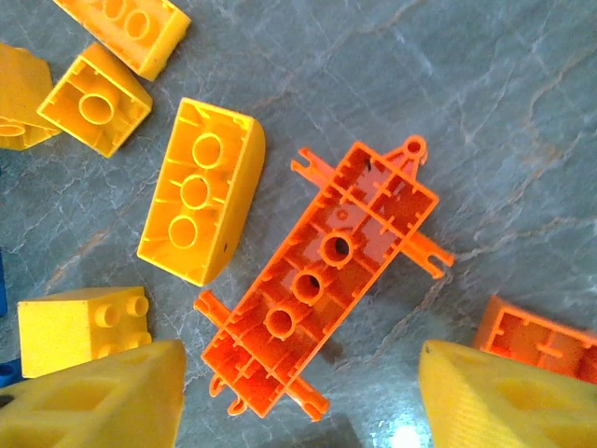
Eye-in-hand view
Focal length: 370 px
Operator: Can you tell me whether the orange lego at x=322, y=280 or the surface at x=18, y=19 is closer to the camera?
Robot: The orange lego at x=322, y=280
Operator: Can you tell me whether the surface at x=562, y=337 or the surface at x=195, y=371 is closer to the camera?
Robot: The surface at x=562, y=337
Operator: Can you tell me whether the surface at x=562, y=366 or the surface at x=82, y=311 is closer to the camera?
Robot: The surface at x=562, y=366
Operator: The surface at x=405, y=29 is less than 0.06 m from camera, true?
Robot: No
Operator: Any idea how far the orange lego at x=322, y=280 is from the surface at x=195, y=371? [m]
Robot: Approximately 0.084 m
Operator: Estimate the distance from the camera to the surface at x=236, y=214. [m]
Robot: Approximately 0.138 m
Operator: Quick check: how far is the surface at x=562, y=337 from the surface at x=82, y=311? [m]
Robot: Approximately 0.167 m
